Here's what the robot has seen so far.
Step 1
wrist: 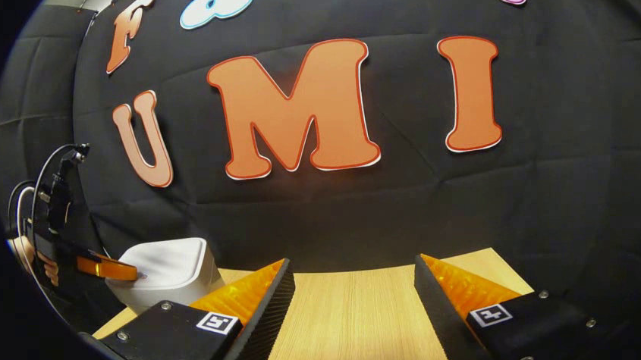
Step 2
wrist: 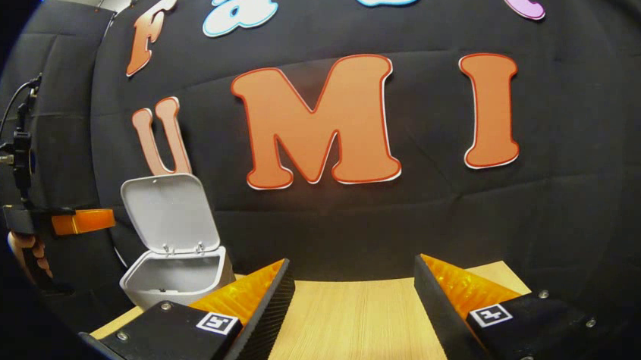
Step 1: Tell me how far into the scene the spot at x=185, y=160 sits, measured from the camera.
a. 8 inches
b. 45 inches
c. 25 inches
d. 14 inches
c
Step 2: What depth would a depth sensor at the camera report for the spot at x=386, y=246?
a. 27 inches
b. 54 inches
a
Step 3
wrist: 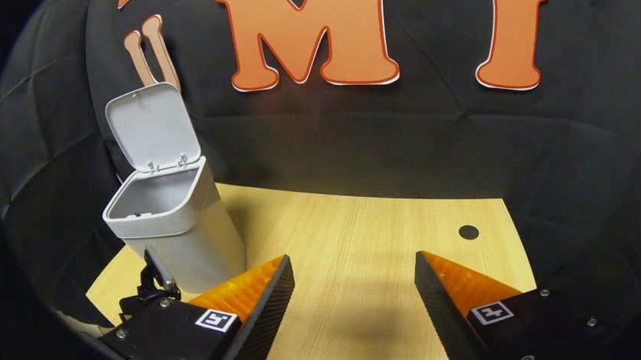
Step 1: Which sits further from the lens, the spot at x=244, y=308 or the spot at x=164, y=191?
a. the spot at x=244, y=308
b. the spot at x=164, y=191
b
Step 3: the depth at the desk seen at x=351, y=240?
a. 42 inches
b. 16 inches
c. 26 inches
c
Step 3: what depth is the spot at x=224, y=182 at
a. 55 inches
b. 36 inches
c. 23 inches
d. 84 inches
b
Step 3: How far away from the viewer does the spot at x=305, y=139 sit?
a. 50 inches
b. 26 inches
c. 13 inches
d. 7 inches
b
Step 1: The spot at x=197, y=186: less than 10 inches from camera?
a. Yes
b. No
b
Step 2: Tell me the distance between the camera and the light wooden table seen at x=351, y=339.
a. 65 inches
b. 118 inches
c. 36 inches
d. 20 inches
d
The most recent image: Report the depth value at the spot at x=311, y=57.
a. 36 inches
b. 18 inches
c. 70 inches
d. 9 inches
b
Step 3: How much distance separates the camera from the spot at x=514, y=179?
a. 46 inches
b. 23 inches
b
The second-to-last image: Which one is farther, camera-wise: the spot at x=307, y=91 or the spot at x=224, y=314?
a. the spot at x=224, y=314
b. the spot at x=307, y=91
b
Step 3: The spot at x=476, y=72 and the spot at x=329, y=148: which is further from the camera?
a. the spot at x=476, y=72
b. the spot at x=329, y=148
b
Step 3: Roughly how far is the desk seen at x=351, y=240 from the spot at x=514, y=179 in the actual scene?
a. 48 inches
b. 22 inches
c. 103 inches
b
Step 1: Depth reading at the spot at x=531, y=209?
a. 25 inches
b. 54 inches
a
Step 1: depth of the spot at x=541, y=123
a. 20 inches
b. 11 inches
a
